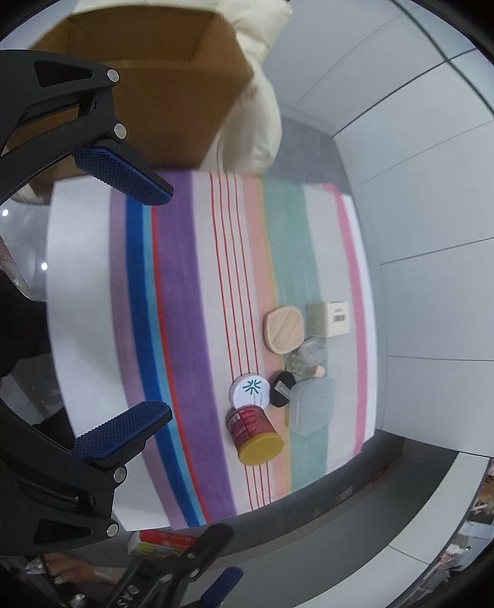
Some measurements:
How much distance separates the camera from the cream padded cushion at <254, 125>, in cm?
That's 28.8 centimeters.

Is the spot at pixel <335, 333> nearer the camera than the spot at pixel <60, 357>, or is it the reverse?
The spot at pixel <60, 357> is closer to the camera.

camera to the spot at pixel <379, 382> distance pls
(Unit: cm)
It's 104.9 centimeters away.

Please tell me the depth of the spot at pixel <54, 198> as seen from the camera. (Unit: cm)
Roughly 22.3 centimeters from the viewpoint.

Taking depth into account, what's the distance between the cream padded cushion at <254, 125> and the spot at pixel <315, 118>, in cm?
Somewhere around 117.4 centimeters.

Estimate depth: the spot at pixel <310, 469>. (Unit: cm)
Somewhere near 34.1 centimeters.

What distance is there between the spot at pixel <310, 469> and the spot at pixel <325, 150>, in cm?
Around 148.2 centimeters, point to point.

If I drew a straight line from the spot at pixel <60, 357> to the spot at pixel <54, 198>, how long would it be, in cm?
Best guess: 21.2 centimeters.

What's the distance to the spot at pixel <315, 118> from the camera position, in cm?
It's roughly 100.9 centimeters from the lens.

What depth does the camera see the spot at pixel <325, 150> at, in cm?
The spot at pixel <325, 150> sits about 109.7 centimeters away.

